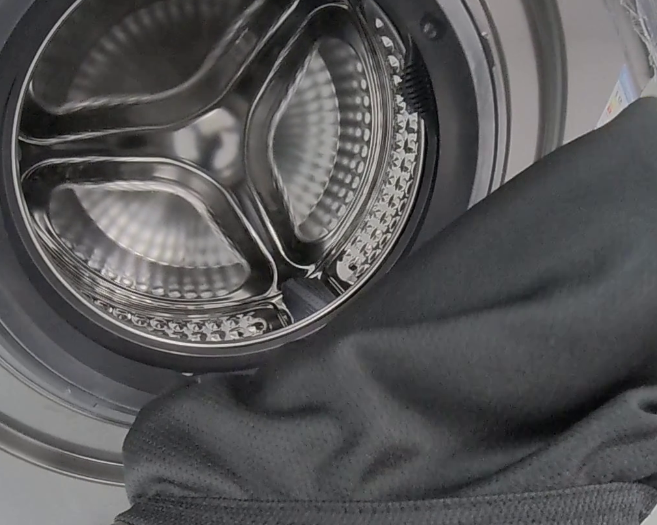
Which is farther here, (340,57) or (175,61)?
(340,57)

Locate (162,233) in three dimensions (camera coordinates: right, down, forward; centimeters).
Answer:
(-22.0, -4.4, 43.3)

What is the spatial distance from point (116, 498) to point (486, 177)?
0.369 m

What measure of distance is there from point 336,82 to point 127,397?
0.461m

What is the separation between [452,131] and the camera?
0.229 m

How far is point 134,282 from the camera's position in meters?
0.420

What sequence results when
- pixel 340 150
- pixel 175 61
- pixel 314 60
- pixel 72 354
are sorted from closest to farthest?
pixel 72 354 → pixel 175 61 → pixel 314 60 → pixel 340 150

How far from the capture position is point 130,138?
36.8cm

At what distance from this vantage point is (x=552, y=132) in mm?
231

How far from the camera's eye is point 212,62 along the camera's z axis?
0.368m

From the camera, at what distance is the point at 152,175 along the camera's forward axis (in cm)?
39.8

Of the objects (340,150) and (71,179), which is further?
(340,150)

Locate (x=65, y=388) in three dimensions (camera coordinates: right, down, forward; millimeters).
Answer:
(-158, 67, 162)

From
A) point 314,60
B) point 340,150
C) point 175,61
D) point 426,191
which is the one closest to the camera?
point 426,191

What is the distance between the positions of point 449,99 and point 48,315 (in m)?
0.291

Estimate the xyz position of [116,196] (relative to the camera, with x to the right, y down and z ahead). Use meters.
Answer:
(-0.266, -0.092, 0.394)

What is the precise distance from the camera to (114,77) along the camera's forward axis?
1.106 feet

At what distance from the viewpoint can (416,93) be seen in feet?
0.785

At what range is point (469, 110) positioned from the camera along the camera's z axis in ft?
0.671

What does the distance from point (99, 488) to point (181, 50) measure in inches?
17.42

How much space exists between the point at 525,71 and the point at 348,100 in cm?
31.7

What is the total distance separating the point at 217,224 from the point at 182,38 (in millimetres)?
238

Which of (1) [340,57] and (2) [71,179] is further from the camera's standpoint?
(1) [340,57]
